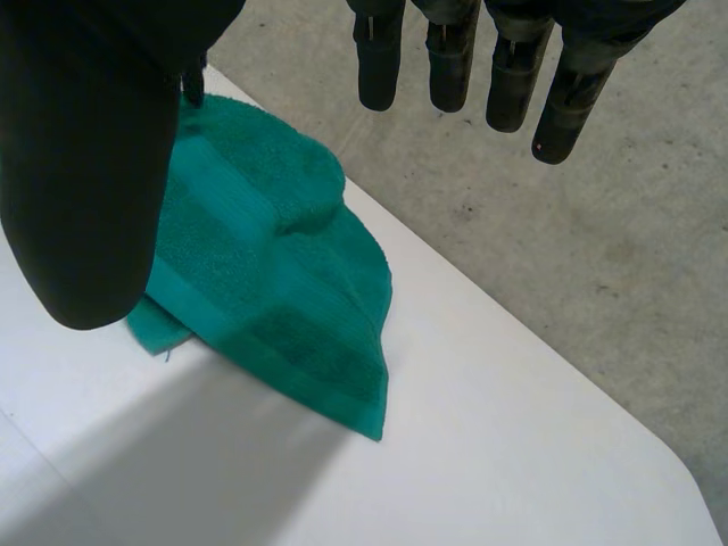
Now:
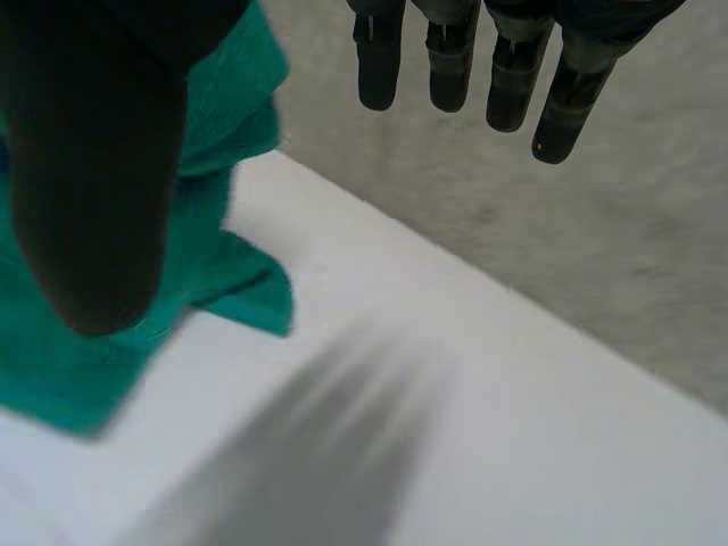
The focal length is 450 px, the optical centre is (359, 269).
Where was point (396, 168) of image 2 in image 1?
[386, 154]
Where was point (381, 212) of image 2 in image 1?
[365, 194]
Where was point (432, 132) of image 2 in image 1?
[427, 124]
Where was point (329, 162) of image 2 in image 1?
[320, 136]
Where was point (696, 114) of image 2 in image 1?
[674, 149]
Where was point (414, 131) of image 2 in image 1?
[410, 120]
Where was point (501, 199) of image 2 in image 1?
[483, 200]
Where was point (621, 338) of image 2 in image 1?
[572, 346]
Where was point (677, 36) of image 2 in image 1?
[669, 73]
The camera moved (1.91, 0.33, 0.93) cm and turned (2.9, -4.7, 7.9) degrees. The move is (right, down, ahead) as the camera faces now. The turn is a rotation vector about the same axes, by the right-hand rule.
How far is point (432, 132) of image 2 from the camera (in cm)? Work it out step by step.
Same point in image 1: (427, 124)
Lens distortion: small
Without the rotation = (427, 124) rotated by (-2.9, 4.7, -7.9) degrees = (445, 136)
Parallax in x = 445 - 432 = 13 px
Pixels from centre = 445 - 359 = 86 px
Depth = (focal length * move right - pixels from centre * move ahead) / parallax = (450 * 1.91 - 86 * 0.93) / 13 = (859.5 - 79.98) / 13 = 779.52 / 13 = 60.0 cm
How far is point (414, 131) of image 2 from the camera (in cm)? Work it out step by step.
Same point in image 1: (410, 120)
Lens distortion: small
Without the rotation = (410, 120) rotated by (-2.9, 4.7, -7.9) degrees = (427, 135)
Parallax in x = 427 - 414 = 13 px
Pixels from centre = 427 - 359 = 68 px
Depth = (focal length * move right - pixels from centre * move ahead) / parallax = (450 * 1.91 - 68 * 0.93) / 13 = (859.5 - 63.24) / 13 = 796.26 / 13 = 61.3 cm
